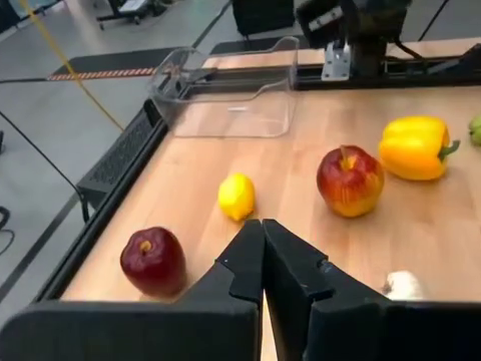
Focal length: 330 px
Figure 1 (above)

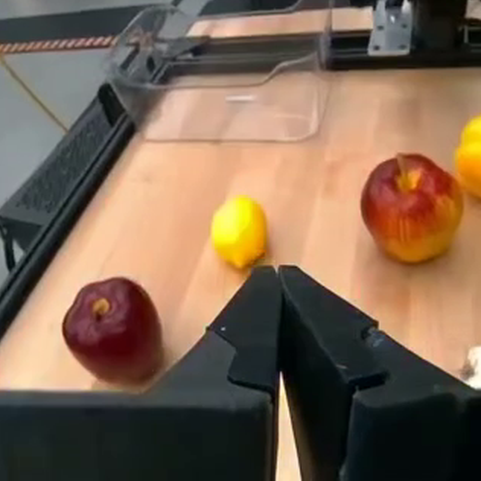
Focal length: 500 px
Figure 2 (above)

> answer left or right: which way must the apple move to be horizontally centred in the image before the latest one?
left
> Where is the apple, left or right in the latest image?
right
